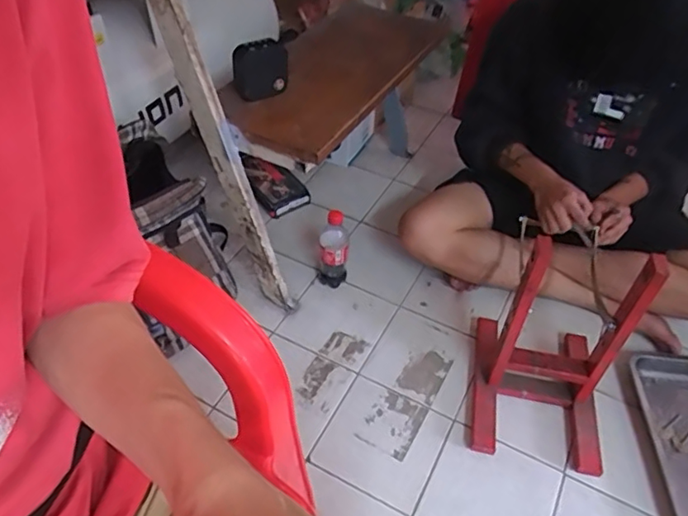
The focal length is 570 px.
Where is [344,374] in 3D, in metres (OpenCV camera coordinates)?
(0.000, 0.243, 1.185)

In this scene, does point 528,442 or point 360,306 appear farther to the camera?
point 360,306

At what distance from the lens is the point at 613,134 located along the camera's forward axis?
54.03 inches

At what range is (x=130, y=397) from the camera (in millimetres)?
275

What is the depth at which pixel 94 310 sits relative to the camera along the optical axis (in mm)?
335

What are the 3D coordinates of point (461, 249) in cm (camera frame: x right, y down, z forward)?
(26.1, -1.9, 126.8)

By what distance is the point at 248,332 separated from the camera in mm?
508

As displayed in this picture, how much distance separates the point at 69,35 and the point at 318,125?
0.832 metres

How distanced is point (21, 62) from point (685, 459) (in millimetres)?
1277

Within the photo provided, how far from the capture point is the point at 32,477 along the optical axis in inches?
14.21

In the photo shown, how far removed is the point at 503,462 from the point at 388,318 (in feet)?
1.307

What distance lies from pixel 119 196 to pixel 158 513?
0.250 meters

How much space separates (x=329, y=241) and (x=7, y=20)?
3.495 feet

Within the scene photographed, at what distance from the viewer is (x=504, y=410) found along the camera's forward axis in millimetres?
1151

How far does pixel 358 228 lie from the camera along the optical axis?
1556 millimetres

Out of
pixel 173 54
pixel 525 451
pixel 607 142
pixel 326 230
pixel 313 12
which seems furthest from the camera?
pixel 313 12

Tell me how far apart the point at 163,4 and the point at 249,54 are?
0.205 metres

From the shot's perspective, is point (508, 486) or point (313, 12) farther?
point (313, 12)

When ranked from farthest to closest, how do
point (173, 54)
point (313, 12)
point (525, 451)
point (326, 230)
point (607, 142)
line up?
point (313, 12) > point (607, 142) > point (326, 230) > point (525, 451) > point (173, 54)

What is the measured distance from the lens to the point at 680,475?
1.099 m

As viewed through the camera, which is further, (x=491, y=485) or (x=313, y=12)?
(x=313, y=12)

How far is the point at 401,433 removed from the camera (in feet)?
3.561

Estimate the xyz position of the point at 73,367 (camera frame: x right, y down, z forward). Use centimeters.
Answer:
(-15.2, 6.2, 31.8)
